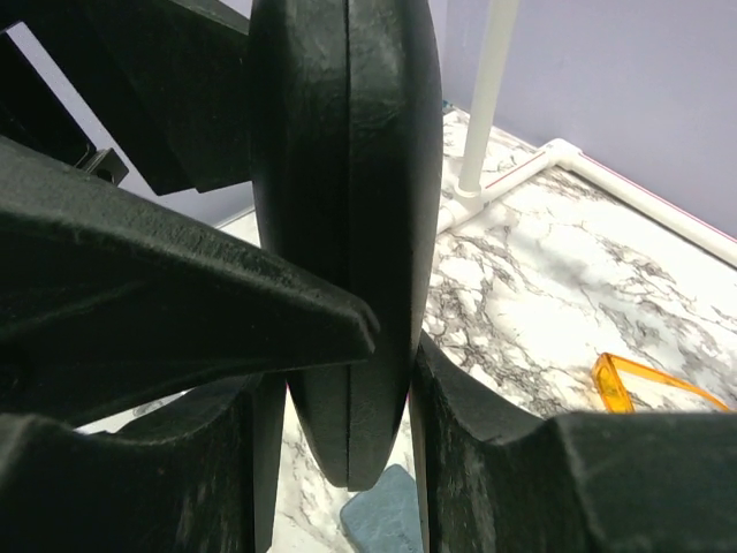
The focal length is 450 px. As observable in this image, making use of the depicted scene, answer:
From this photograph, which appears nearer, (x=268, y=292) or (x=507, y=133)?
(x=268, y=292)

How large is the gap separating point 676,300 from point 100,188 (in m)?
0.59

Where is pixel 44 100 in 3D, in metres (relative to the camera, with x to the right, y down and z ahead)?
(-0.090, -0.049, 0.122)

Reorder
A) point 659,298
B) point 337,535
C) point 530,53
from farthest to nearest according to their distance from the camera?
1. point 530,53
2. point 659,298
3. point 337,535

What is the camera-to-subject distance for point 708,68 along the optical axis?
0.48 m

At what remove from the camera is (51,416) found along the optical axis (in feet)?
0.27

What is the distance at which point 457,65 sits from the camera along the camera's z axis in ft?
2.47

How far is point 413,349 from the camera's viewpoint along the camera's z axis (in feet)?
0.33

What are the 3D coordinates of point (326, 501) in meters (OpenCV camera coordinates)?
(-0.040, 0.196, 0.396)

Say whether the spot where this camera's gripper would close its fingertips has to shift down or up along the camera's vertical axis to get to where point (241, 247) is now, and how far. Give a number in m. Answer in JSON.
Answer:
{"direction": "up", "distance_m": 0.024}

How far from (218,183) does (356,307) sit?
0.08 meters

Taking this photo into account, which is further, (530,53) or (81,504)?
(530,53)

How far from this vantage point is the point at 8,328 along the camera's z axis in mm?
69

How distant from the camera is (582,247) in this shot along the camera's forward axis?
1.855ft

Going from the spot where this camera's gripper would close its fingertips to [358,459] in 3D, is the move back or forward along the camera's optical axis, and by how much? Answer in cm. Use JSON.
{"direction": "back", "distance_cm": 1.9}

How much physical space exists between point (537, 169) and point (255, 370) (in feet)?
2.09

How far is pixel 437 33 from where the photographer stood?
726 millimetres

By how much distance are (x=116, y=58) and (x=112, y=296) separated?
0.07 m

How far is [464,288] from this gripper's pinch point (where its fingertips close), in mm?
402

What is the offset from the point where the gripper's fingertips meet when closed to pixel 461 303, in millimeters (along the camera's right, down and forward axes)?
(108, 8, 372)

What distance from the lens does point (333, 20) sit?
0.06 metres

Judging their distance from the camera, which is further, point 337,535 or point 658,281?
point 658,281

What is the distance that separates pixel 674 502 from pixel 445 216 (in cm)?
55.6

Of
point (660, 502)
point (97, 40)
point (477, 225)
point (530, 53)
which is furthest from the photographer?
point (530, 53)

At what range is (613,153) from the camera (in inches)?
24.29

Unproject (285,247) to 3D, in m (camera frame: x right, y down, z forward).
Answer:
(-0.016, -0.006, 0.081)

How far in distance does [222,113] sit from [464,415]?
93 mm
